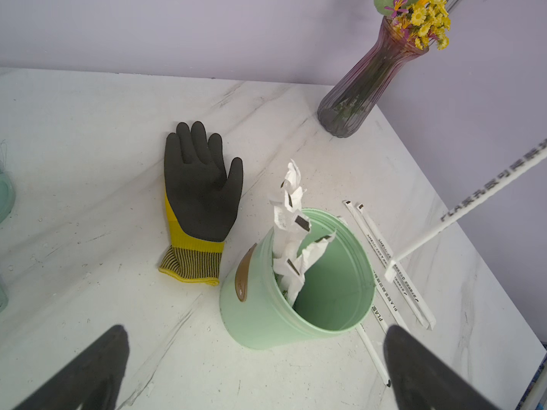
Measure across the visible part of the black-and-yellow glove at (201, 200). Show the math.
True size ≈ 22.2 cm
Edge pixels: (197, 282), (205, 131)
Size in the image = sqrt((205 - 197)^2 + (282 - 131)^2) = 151 px
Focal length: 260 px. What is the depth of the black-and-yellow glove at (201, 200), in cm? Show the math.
Depth = focal length * true size / size in the image = 260 * 22.2 / 151 = 38.2 cm
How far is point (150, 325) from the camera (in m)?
0.287
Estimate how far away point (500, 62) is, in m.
0.564
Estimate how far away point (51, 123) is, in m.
0.351
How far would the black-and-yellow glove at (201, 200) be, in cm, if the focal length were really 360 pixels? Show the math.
Depth = focal length * true size / size in the image = 360 * 22.2 / 151 = 52.9 cm
